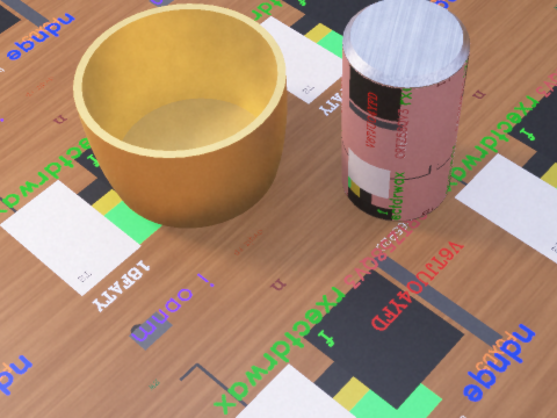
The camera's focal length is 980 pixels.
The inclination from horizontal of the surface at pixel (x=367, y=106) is 90°.
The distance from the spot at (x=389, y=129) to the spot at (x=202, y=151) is 0.100 m.
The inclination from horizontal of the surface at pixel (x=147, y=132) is 0°.
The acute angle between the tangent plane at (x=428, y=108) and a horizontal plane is 90°.
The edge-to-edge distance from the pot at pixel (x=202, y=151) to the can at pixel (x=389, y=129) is 0.033 m.
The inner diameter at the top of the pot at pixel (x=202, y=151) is 0.111 m.
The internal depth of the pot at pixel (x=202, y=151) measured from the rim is 0.071 m.
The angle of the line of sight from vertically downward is 37°.
